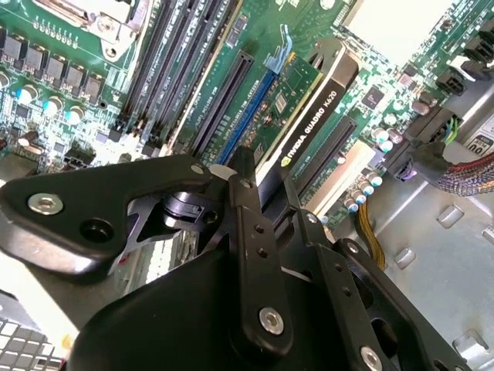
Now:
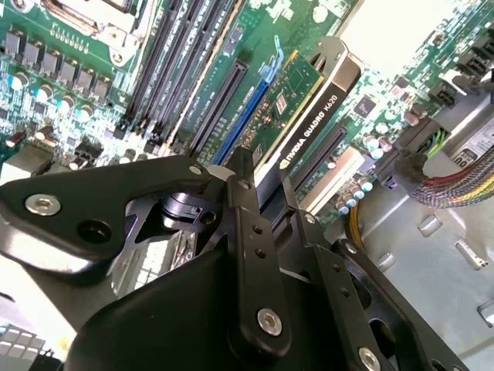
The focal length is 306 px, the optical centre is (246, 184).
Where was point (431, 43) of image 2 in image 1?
[438, 29]
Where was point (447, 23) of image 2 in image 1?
[454, 7]
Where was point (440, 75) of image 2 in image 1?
[448, 62]
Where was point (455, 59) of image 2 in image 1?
[463, 45]
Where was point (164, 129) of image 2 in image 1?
[163, 129]
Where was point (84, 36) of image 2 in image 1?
[73, 28]
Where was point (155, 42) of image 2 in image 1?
[153, 34]
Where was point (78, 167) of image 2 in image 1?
hidden
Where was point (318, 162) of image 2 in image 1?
[327, 158]
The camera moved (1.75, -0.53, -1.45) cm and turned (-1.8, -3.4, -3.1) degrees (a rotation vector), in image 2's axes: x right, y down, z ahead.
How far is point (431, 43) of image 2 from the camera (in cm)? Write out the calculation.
Same point in image 1: (438, 29)
Lens distortion: small
Corrected for the turn = (438, 29) rotated by (1.8, 3.4, 3.1) degrees = (477, 22)
Parallax in x = 477 − 431 = 46 px
Pixels from centre = 477 − 246 = 231 px
Depth = (focal length × move right − pixels from centre × move ahead) ÷ parallax = (306 × 1.75 − 231 × (-1.45)) ÷ 46 = (535.5 − (-334.95)) ÷ 46 = 870.45 ÷ 46 = 18.9 cm
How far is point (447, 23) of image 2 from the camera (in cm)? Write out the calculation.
Same point in image 1: (454, 7)
Lens distortion: small
Corrected for the turn = (454, 7) rotated by (1.8, 3.4, 3.1) degrees = (496, -2)
Parallax in x = 496 − 447 = 49 px
Pixels from centre = 496 − 246 = 250 px
Depth = (focal length × move right − pixels from centre × move ahead) ÷ parallax = (306 × 1.75 − 250 × (-1.45)) ÷ 49 = (535.5 − (-362.5)) ÷ 49 = 898 ÷ 49 = 18.3 cm
